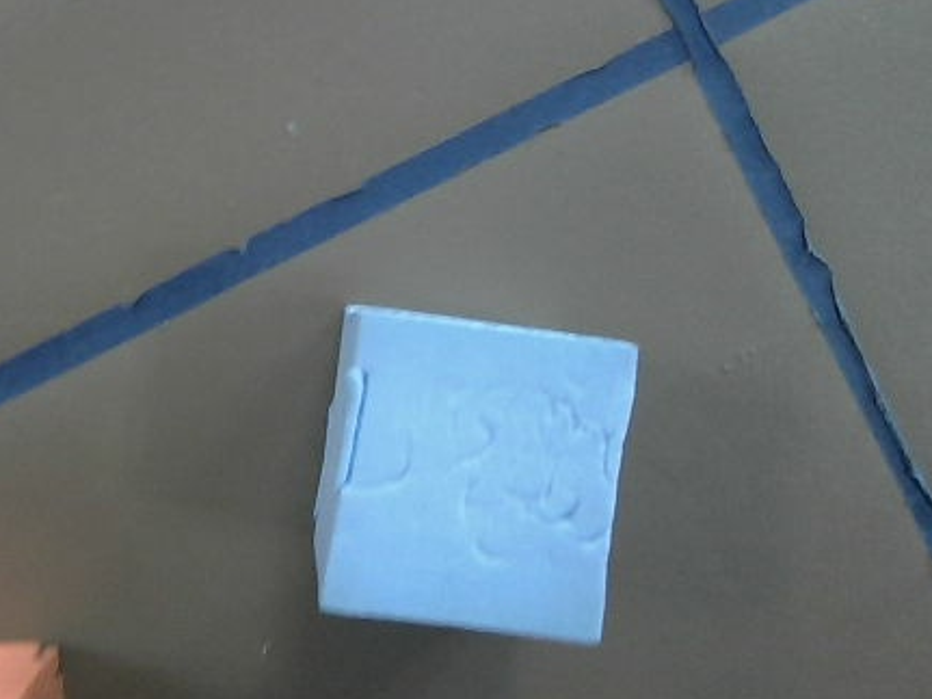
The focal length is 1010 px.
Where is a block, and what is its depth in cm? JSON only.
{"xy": [472, 433], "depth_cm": 20.7}
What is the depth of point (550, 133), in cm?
26.7
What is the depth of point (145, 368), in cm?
26.3
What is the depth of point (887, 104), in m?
0.27
